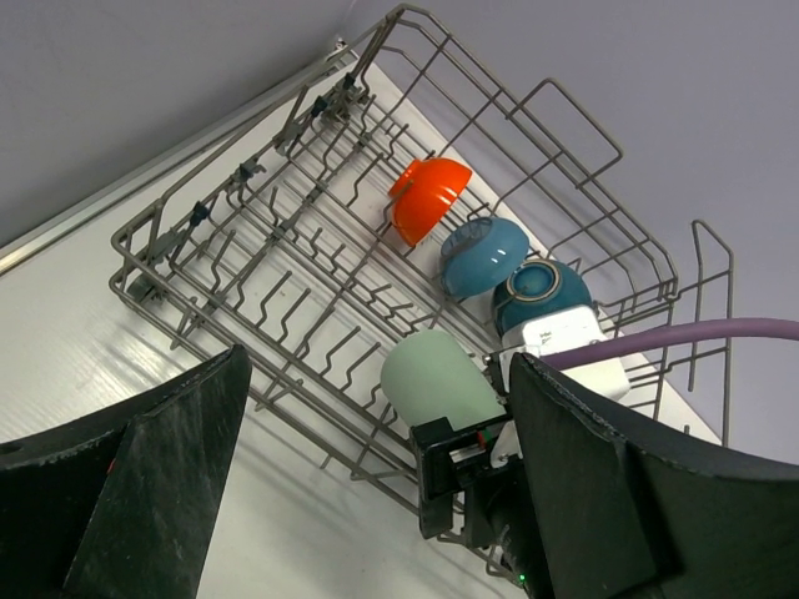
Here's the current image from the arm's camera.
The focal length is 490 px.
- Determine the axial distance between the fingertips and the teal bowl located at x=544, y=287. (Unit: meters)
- Estimated 0.289 meters.
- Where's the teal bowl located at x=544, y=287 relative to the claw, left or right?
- right
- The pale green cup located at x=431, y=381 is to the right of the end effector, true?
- yes
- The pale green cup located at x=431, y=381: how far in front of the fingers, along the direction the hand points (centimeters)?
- That'd be 10.7 centimeters.
